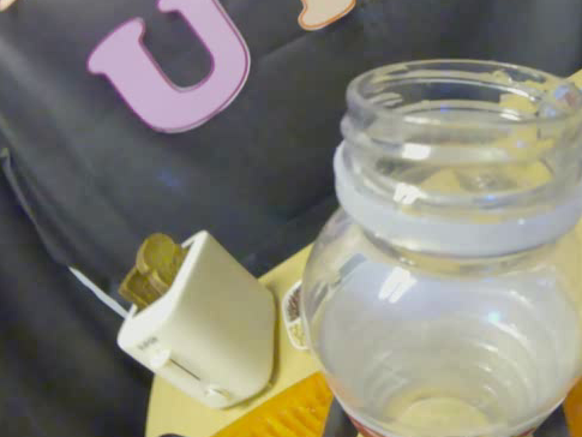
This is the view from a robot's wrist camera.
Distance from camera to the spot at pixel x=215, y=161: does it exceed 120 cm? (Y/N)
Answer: N
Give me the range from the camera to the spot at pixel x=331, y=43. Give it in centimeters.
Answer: Approximately 61.5 cm
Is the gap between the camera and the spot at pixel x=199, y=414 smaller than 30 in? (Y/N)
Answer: Y
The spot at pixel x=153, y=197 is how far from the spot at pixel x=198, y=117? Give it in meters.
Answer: Approximately 0.192 m
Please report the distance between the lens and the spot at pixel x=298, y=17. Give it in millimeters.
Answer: Approximately 595 mm
